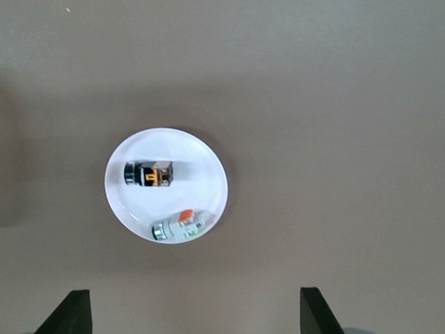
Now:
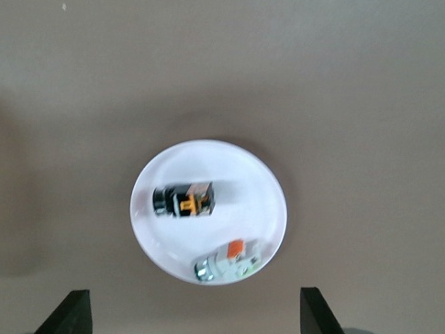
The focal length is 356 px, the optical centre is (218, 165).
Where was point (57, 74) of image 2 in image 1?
[55, 62]
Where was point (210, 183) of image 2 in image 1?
[171, 163]
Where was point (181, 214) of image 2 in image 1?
[145, 183]
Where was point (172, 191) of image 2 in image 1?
[140, 165]
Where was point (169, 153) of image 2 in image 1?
[140, 136]
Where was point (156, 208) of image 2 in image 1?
[126, 178]
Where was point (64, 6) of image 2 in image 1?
[68, 9]
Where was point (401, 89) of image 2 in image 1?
[320, 106]
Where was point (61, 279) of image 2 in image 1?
[39, 231]
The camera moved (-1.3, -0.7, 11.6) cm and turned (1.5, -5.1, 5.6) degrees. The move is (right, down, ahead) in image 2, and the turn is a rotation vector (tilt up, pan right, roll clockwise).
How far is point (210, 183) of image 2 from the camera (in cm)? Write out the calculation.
Match in image 1: (171, 163)
Lens distortion: small
Without the rotation = (171, 163) rotated by (-1.5, 5.1, -5.6) degrees = (203, 175)
Parallax in y = 175 − 183 = -8 px, too small to triangulate
Depth by eye ≈ 41.1 cm
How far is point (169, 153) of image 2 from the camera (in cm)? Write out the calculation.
Match in image 1: (140, 136)
Lens distortion: small
Without the rotation = (140, 136) rotated by (-1.5, 5.1, -5.6) degrees = (171, 152)
Parallax in x = 171 − 169 = 2 px, too small to triangulate
Depth by eye ≈ 40.7 cm
